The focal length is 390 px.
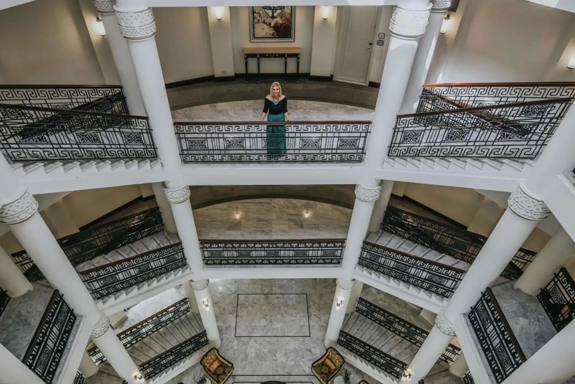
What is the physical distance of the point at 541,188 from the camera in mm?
5007

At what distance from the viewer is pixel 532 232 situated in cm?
901

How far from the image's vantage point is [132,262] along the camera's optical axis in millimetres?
7501

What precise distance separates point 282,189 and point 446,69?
489cm

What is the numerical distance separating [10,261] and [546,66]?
10589 mm

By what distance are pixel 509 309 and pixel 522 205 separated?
2.24 m

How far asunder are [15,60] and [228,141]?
16.3 ft

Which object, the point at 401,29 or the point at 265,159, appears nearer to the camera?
the point at 401,29

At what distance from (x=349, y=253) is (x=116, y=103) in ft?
17.8

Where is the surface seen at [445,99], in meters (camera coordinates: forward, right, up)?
(7.00, 2.67, 1.55)

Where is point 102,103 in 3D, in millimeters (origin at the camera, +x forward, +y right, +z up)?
(7308, -3461, 1635)

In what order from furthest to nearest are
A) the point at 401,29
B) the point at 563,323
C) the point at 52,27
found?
the point at 52,27 > the point at 563,323 > the point at 401,29

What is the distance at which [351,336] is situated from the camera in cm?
1031

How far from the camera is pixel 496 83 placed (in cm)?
707

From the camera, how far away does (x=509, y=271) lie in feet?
24.5

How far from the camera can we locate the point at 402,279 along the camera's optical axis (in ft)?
26.1

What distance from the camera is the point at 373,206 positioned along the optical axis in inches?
316

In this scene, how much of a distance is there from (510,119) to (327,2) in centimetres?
343

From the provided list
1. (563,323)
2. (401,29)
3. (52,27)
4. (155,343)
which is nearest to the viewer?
(401,29)

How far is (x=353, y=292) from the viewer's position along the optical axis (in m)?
10.6

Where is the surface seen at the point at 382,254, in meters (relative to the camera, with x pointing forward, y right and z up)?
(8.03, 1.91, -1.28)

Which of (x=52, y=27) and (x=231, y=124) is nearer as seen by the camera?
(x=231, y=124)
